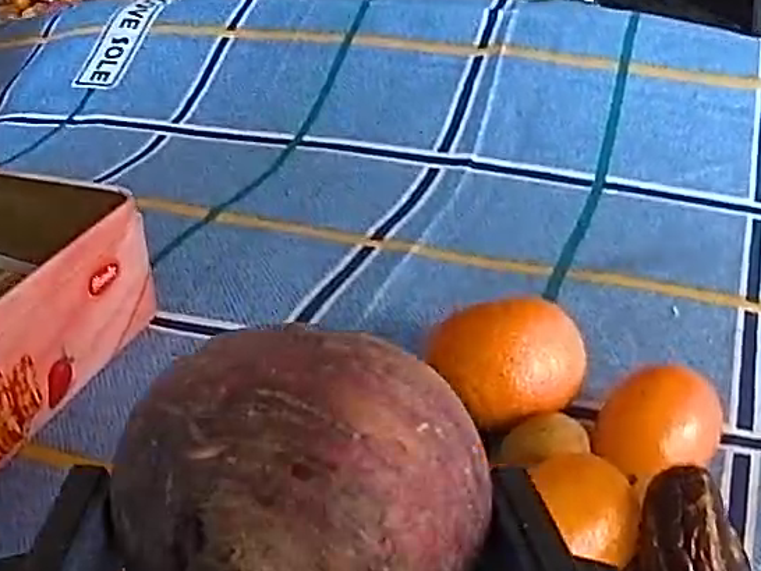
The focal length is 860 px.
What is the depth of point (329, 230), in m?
0.368
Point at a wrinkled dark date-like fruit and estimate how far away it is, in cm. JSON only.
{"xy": [689, 566], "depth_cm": 16.5}
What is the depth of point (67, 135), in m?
0.491
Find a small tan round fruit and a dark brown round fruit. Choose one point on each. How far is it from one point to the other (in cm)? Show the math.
Small tan round fruit: at (549, 433), depth ≈ 21.6 cm
Dark brown round fruit: at (301, 483), depth ≈ 9.3 cm
Difference in the image plane ≈ 6.9 cm
Depth difference = 21.6 - 9.3 = 12.3 cm
Straight-line distance = sqrt(difference in the image plane^2 + depth difference^2) = sqrt(6.9^2 + 12.3^2) = 14.1 cm
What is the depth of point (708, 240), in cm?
33.5
